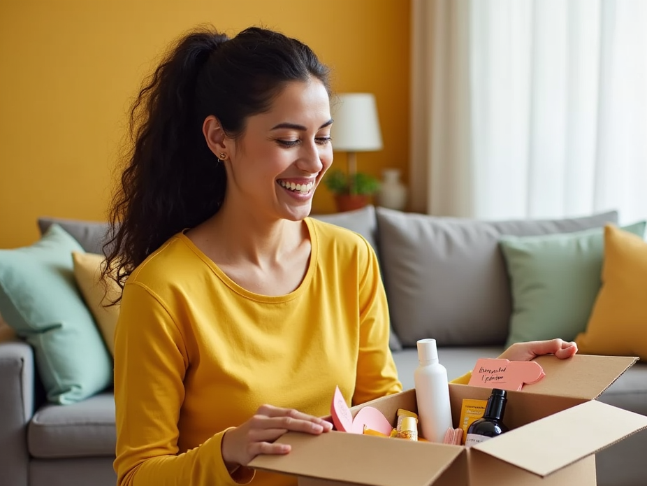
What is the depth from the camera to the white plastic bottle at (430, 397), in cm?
107.1
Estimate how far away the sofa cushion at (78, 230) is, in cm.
288.5
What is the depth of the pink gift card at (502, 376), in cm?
109.7
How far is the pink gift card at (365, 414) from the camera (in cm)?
99.9
